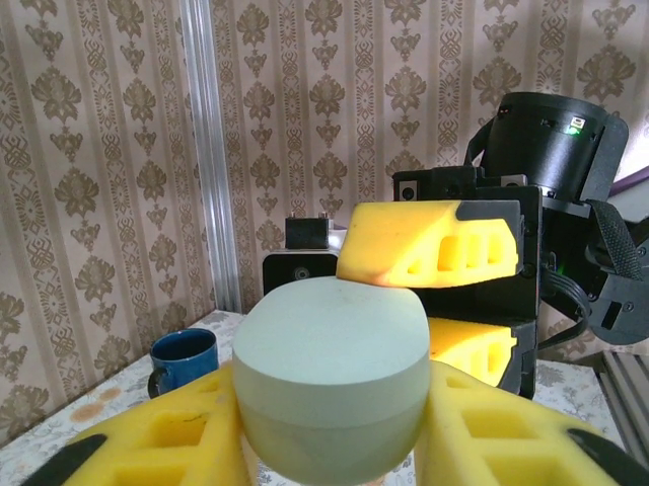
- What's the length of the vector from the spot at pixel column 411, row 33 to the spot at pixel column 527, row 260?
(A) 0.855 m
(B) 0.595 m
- B
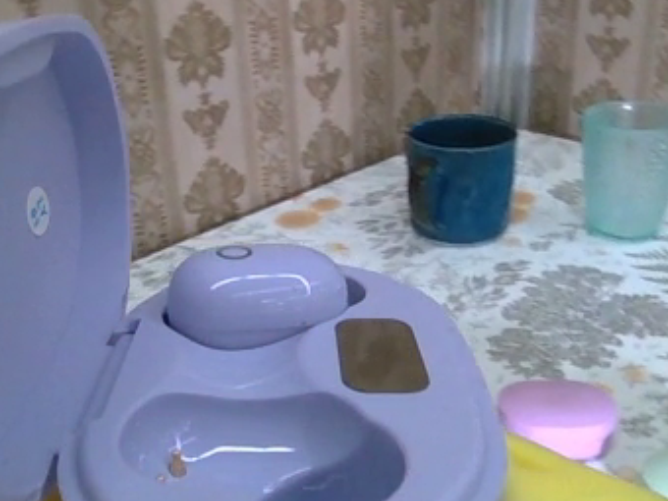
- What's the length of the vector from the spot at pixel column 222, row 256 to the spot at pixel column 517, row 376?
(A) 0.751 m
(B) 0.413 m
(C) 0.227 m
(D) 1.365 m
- B
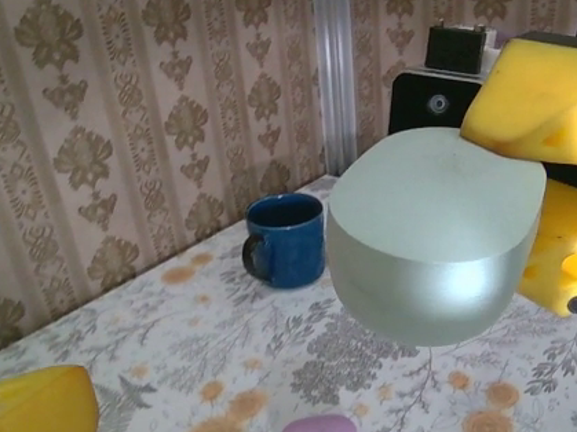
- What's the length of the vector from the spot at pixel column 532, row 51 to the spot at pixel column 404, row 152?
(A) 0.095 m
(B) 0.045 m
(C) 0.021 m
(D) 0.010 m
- B
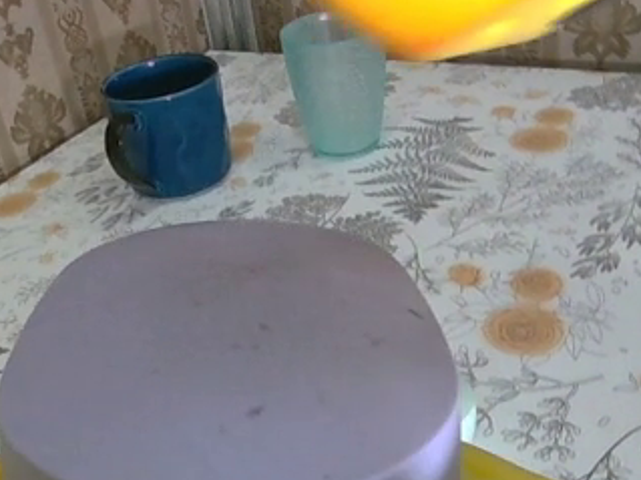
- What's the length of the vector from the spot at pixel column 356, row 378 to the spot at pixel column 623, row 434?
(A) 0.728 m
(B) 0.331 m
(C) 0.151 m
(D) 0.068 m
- B
